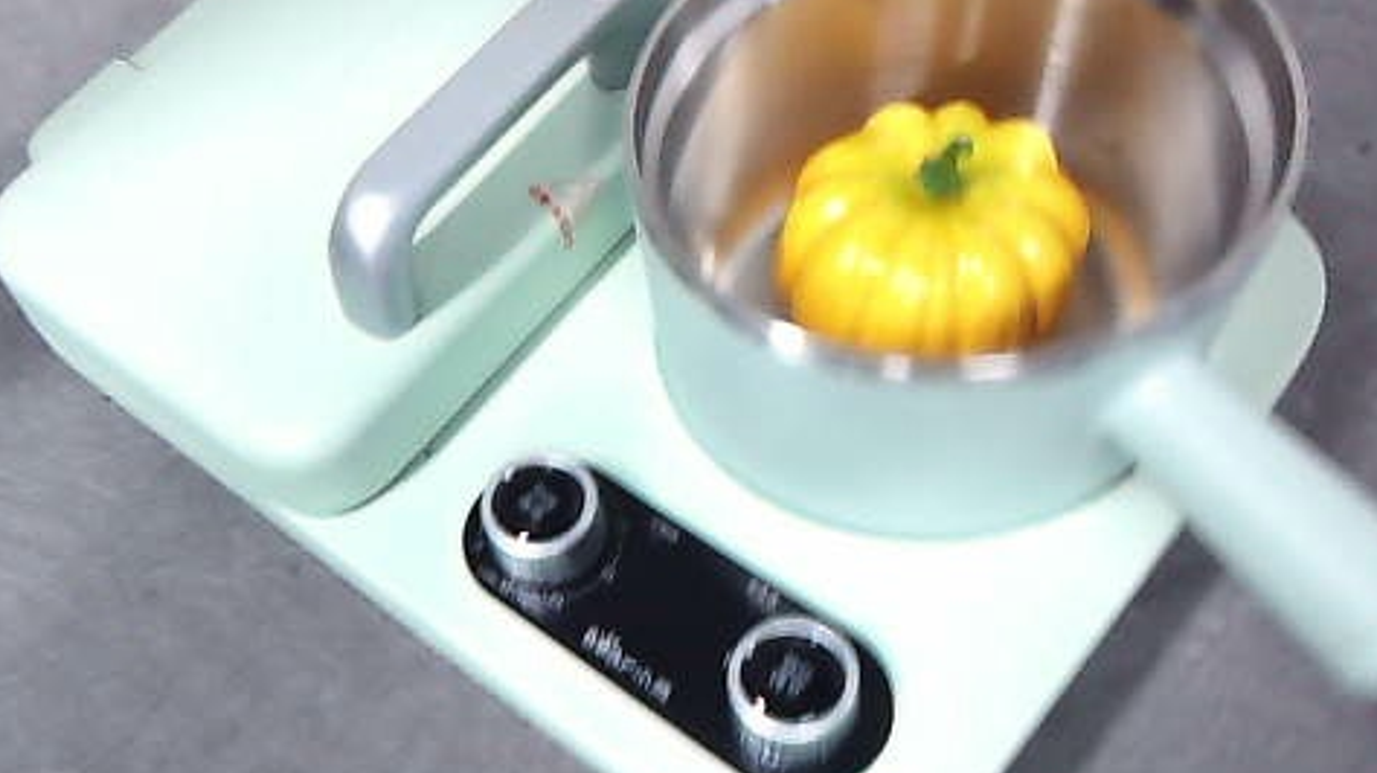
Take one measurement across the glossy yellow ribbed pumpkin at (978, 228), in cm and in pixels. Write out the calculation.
Physical span: about 7.6 cm
Edges: (785, 228), (1087, 228)
Span in the image = 1087 - 785 = 302 px
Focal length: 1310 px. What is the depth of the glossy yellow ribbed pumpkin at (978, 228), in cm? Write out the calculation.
Depth = focal length * physical span / span in the image = 1310 * 7.6 / 302 = 33.0 cm
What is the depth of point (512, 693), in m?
0.36
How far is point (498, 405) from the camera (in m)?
0.40
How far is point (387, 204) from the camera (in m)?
0.35
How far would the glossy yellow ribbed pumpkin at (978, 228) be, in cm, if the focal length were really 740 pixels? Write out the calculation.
Depth = focal length * physical span / span in the image = 740 * 7.6 / 302 = 18.6 cm
